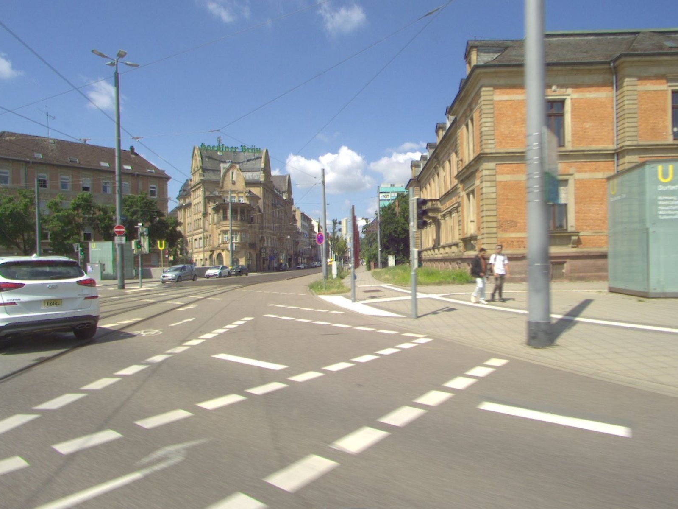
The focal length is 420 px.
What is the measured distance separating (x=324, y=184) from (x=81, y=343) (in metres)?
21.4

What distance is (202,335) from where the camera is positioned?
8691 millimetres

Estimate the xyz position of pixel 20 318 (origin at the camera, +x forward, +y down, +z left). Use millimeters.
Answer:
(6882, 987, 5095)

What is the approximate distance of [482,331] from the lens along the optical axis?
892 centimetres

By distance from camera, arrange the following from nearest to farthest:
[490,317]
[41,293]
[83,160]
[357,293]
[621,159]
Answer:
[41,293], [490,317], [357,293], [621,159], [83,160]

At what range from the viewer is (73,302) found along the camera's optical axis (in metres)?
7.46

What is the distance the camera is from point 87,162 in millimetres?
63427

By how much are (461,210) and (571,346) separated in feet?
66.8

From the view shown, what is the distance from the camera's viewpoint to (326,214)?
28.1 m

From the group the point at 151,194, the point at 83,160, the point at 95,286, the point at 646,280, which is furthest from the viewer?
the point at 151,194

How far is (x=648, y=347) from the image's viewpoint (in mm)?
6825

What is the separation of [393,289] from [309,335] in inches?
455

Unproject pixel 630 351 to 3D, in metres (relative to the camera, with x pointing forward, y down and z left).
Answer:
(6.68, 1.55, -4.85)

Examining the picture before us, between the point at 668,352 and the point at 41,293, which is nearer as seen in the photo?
the point at 668,352

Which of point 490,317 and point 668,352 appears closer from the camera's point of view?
point 668,352

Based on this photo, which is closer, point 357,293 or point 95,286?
point 95,286

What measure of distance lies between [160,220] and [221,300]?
165 ft

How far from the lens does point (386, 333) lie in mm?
9180

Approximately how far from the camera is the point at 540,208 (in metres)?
7.36

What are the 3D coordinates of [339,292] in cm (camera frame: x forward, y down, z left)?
(2031, 177, -3)

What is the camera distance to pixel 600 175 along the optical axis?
21203mm

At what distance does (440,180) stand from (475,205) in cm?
1442

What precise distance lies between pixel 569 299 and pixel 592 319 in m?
4.02
